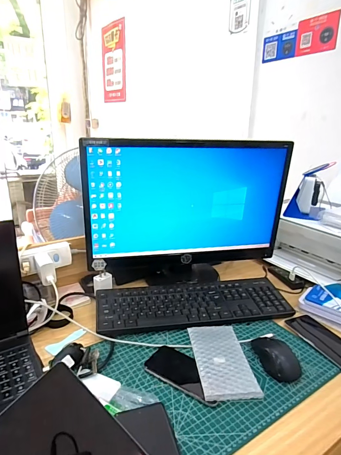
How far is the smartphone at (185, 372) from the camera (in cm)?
53.8
